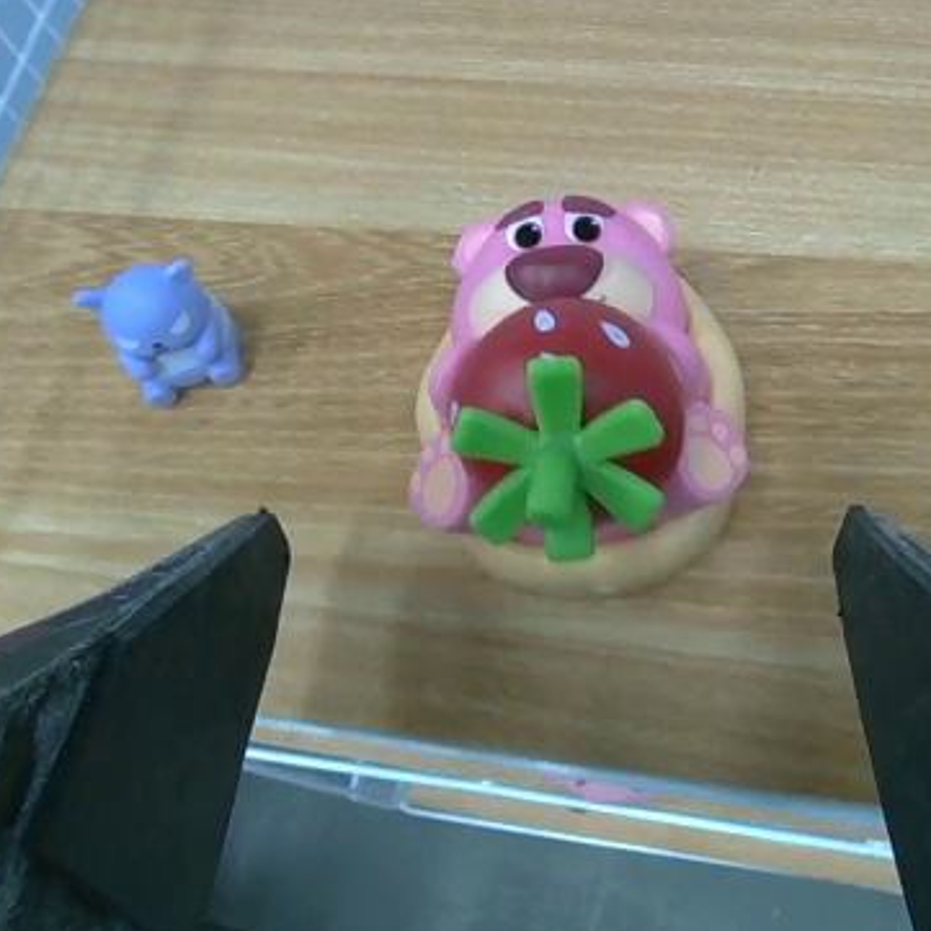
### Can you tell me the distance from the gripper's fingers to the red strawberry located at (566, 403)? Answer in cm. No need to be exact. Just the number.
4

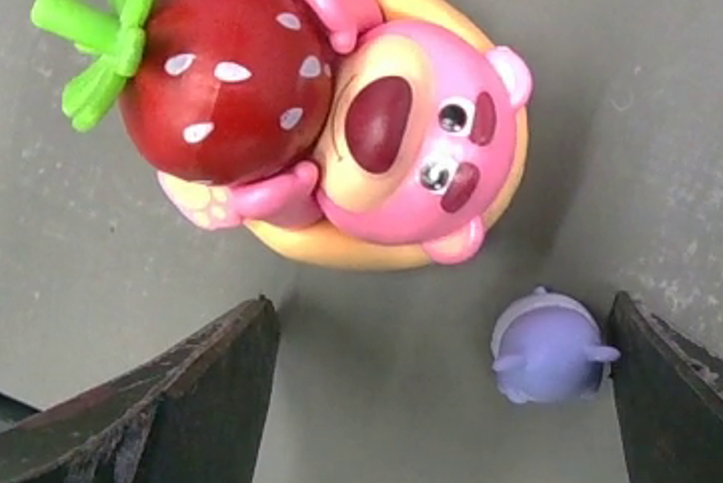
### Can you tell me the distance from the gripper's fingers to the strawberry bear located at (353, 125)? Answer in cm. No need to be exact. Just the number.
5

